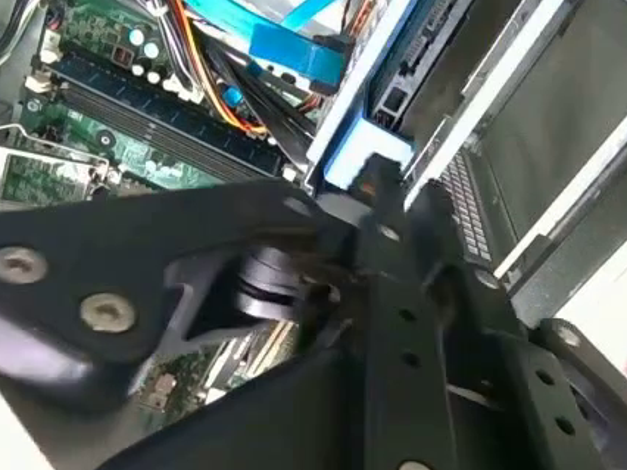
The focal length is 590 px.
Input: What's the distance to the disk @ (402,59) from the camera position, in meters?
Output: That's 0.184 m.
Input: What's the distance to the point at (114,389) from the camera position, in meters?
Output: That's 0.069 m.
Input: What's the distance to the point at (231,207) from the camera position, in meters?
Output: That's 0.103 m.
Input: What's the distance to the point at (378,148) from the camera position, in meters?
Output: That's 0.195 m.
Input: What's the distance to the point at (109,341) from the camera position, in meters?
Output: That's 0.069 m.
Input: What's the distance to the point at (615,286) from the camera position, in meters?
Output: That's 0.408 m.
